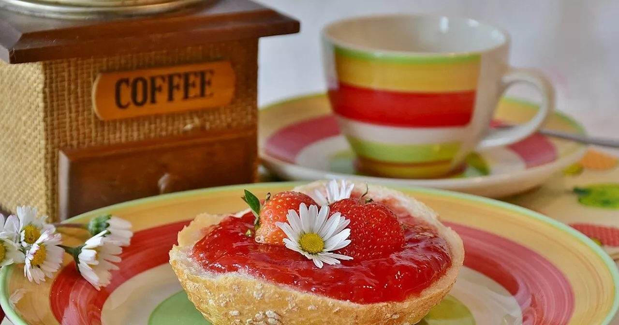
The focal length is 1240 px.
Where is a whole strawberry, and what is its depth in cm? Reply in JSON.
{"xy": [369, 228], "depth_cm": 40.6}
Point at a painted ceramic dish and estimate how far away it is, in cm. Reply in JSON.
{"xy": [484, 170], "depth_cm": 56.2}
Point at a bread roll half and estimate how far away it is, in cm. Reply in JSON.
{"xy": [296, 302], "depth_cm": 38.7}
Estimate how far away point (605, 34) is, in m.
0.74
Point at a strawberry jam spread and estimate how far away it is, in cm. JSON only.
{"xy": [329, 277], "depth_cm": 39.2}
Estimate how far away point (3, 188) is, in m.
0.50
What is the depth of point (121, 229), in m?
0.45
